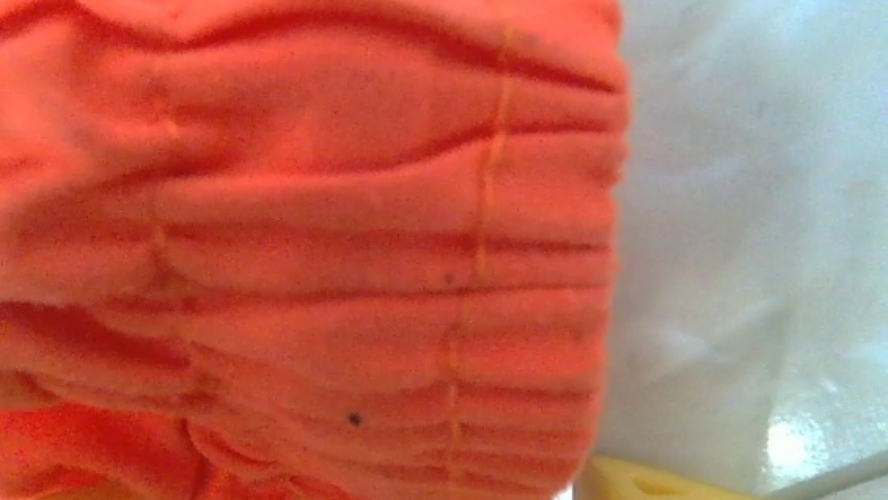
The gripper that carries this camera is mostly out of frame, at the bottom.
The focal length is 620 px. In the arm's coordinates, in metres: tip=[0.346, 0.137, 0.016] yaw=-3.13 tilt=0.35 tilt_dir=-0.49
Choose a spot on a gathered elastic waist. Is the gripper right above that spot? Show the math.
Gathered elastic waist: at (355, 264)
Where the gripper would land: (389, 487)
Gap right in the picture ≈ 0.003 m
Gap up in the picture ≈ 0.043 m
Picture right, in the arm's axes = (cos(yaw), sin(yaw)) = (cos(-3.13), sin(-3.13)) = (-1.000, -0.012)
Picture up, in the arm's axes = (-sin(yaw), cos(yaw)) = (0.012, -1.000)
Move = gap right × picture right + gap up × picture up = 0.003 × (-1.000, -0.012) + 0.043 × (0.012, -1.000) = (-0.002, -0.043) m
Goal = tip + move = (0.346, 0.137) + (-0.002, -0.043) = (0.344, 0.094) m
Length of the move = √((-0.002)² + (-0.043)²) = 0.043 m
Lined up (within 0.02 m)? 0.043 ≥ 0.02, so no
